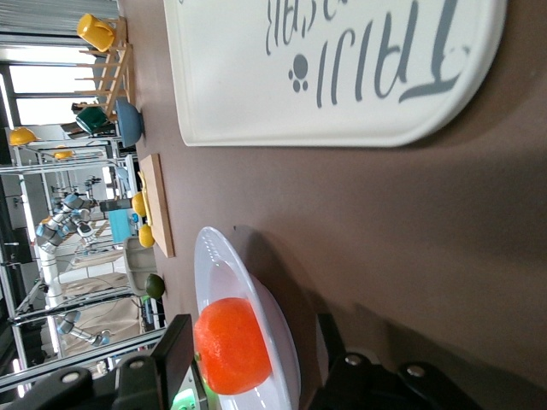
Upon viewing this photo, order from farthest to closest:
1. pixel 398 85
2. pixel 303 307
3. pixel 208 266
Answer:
pixel 208 266 > pixel 303 307 > pixel 398 85

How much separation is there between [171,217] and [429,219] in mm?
658

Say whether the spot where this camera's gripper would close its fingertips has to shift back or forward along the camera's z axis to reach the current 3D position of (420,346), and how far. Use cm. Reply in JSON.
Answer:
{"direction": "back", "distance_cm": 3.1}

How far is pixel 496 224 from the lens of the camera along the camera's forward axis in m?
0.10

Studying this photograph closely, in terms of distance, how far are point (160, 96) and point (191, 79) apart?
26.5 centimetres

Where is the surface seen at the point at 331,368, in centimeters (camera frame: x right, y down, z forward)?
(2.0, 5.7, 11.6)

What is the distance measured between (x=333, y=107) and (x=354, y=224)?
0.06m

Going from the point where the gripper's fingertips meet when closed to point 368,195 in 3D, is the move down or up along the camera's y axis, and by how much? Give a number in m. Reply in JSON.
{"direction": "up", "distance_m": 0.065}

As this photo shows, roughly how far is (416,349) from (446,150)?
81 millimetres

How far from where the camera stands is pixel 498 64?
0.09 m

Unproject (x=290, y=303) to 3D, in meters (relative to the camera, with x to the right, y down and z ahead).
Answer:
(0.010, 0.070, 0.238)

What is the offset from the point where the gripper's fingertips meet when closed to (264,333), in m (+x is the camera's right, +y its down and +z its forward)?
(0.005, 0.010, 0.017)

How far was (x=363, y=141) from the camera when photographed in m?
0.12

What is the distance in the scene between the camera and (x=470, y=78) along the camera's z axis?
9.0cm

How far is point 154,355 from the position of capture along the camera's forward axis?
119 millimetres

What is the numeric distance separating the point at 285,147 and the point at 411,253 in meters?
0.11

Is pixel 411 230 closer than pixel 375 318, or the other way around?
pixel 411 230

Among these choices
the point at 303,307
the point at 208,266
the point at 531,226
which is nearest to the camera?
the point at 531,226

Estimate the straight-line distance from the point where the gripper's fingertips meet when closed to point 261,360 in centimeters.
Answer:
7.1

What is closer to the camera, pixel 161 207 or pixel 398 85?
pixel 398 85

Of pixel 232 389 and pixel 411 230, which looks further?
pixel 232 389

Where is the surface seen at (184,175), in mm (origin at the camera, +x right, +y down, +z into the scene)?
(-142, -48, 515)

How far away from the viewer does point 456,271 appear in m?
0.11

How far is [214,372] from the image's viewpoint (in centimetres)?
22.4

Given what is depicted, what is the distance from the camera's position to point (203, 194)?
0.42 meters

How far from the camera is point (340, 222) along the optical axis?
168 millimetres

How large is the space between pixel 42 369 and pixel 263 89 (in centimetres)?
155.8
